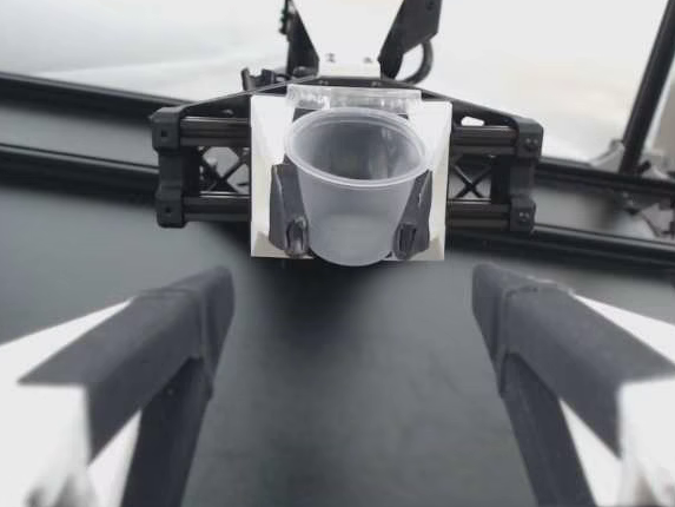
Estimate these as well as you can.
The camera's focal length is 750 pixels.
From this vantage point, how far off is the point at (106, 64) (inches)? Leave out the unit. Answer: 34.4
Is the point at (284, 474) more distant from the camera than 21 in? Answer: no
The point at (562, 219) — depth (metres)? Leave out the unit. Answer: 0.680
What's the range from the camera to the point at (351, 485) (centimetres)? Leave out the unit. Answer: 37.7
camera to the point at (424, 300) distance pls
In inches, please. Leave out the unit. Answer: 21.0
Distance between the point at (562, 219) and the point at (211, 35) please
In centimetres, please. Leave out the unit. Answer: 45.2
